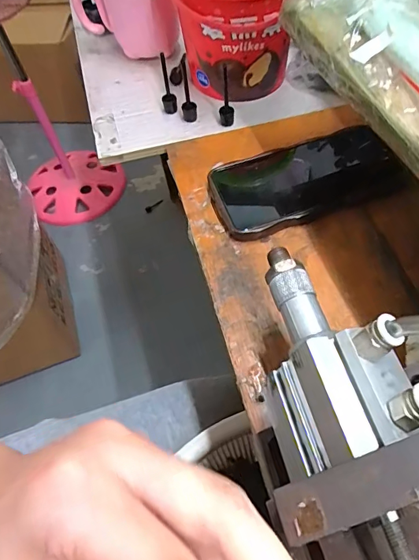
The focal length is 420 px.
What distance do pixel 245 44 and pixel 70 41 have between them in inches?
42.63

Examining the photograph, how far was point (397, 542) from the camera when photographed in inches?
7.10

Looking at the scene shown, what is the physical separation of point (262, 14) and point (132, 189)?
3.412ft

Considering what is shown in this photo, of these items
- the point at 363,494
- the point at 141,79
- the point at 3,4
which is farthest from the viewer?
the point at 3,4

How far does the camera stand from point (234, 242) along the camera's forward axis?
0.34 metres

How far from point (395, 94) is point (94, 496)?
0.23m

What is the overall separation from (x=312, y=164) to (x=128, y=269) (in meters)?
0.80

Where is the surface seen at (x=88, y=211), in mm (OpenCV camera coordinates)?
(-364, -209, 1302)

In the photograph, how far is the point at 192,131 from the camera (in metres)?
0.42

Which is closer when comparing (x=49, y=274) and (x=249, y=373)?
(x=249, y=373)

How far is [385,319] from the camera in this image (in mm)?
183

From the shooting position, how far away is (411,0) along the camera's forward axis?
0.24 m

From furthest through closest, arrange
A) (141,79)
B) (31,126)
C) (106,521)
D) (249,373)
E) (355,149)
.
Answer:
(31,126), (355,149), (141,79), (249,373), (106,521)

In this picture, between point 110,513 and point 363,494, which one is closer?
point 110,513

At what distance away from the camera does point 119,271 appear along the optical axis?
1.23 m

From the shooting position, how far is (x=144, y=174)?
1366mm

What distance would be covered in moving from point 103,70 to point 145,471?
0.47m

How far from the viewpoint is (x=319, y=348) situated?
199mm

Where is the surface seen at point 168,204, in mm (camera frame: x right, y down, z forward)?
(-125, -234, 1299)

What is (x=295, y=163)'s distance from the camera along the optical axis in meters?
0.53

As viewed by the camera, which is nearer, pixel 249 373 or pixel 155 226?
pixel 249 373

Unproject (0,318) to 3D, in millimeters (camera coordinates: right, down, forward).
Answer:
(-359, 62, 779)

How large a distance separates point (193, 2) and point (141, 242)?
3.072ft
